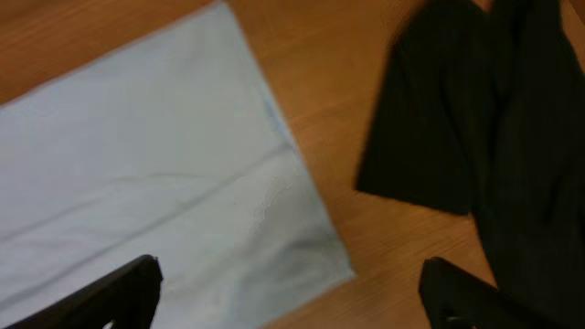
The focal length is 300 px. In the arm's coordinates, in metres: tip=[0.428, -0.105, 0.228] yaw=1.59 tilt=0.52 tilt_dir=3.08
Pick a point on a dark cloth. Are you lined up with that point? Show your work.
Dark cloth: pixel (476, 150)
Where the gripper would land: (280, 214)
Gap right in the image ≈ 0.223 m
Gap up in the image ≈ 0.074 m
Image right, in the arm's axes = (cos(yaw), sin(yaw)) = (cos(1.59), sin(1.59)) = (-0.019, 1.000)
Image up, in the arm's axes = (-sin(yaw), cos(yaw)) = (-1.000, -0.019)
Move = gap right × image right + gap up × image up = 0.223 × (-0.019, 1.000) + 0.074 × (-1.000, -0.019) = (-0.078, 0.222) m
Goal = tip + move = (0.428, -0.105) + (-0.078, 0.222) = (0.350, 0.117) m
Length of the move = √((-0.078)² + 0.222²) = 0.235 m
Lined up (within 0.02 m)? 0.235 ≥ 0.02, so no
